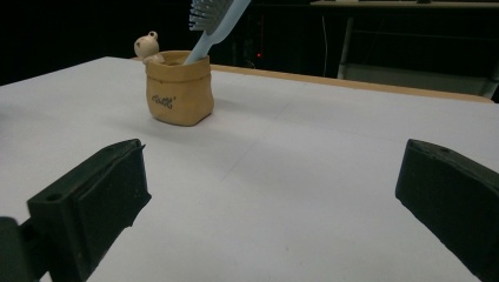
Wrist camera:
The true width of the small tan pouch-shaped pot near (x=180, y=102) is 0.077m.
The camera is separated from the small tan pouch-shaped pot near (x=180, y=102) by 0.300m.
